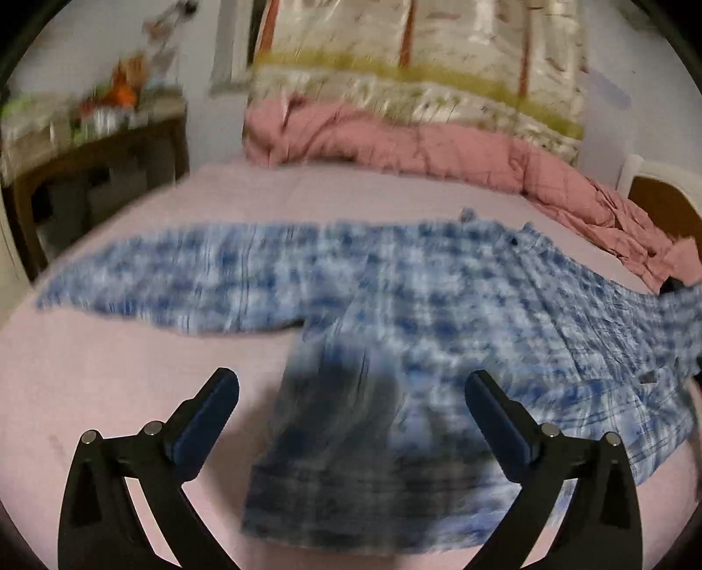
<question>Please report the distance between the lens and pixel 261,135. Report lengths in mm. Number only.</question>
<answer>651</answer>
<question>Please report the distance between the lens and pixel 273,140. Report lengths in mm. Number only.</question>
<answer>651</answer>
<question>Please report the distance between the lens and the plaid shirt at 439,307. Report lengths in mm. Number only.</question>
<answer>278</answer>
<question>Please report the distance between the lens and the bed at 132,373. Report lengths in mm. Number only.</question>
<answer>168</answer>
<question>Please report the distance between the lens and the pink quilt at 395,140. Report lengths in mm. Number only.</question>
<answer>752</answer>
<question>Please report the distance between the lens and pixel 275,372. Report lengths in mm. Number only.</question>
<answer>198</answer>
